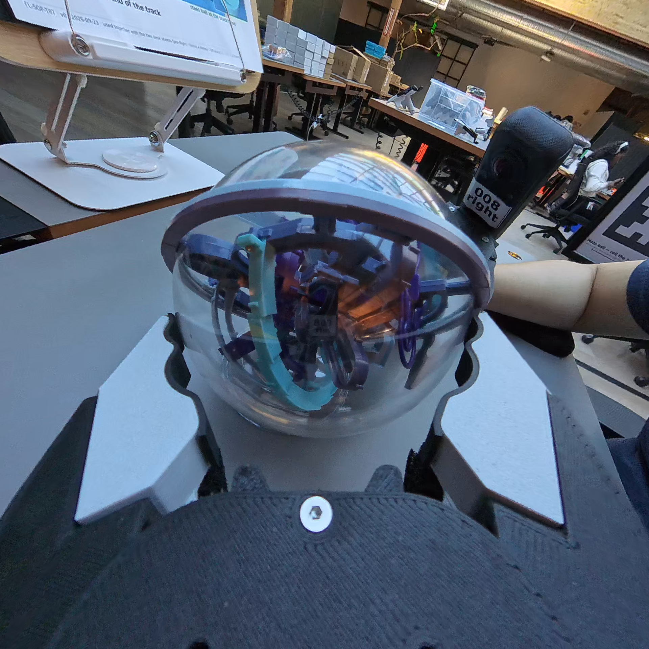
how far past pixel (249, 289) is pixel (561, 225), depth-wise
Measure in mm.

Measured from the camera, pixel (561, 225) sits behind pixel (249, 289) by 3579mm.

Which would the camera see as farther away: pixel (642, 482) or pixel (599, 470)?

Measured from the camera, the farther of pixel (642, 482) and pixel (599, 470) is pixel (642, 482).

Need depth of pixel (133, 306) from the camera. Measure in mm.

Pixel (133, 306) sits 231mm from the camera.

In three-dimensional space, how far apart are pixel (212, 203) and pixel (561, 225), in mm?

Pixel (212, 203) and pixel (561, 225) sit about 5006mm from each other.

Tell which is farther away: pixel (212, 203) or pixel (274, 79).

As for pixel (212, 203) and pixel (274, 79), the farther away is pixel (274, 79).

